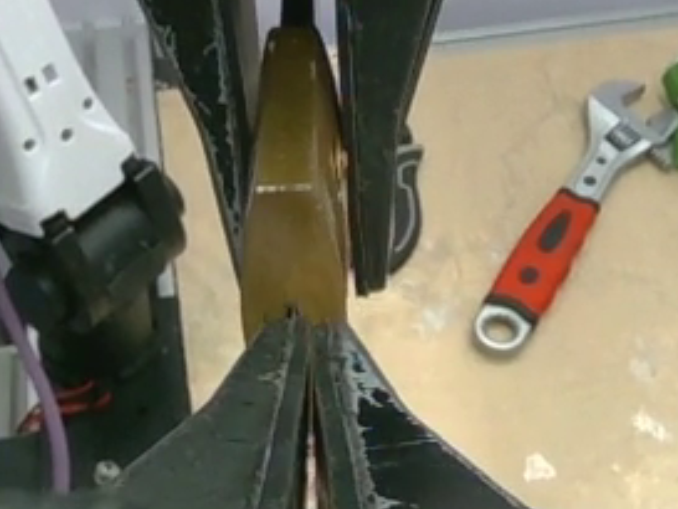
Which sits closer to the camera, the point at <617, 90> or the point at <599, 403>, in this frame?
The point at <599, 403>.
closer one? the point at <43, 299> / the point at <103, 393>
The point at <43, 299>.
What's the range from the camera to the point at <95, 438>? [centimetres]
58.8 centimetres.
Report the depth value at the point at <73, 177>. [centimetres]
49.2 centimetres.
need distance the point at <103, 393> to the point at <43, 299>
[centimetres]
10.0 centimetres.
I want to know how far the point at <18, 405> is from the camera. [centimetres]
60.4 centimetres.
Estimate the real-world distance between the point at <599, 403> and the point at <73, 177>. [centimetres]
31.9 centimetres.
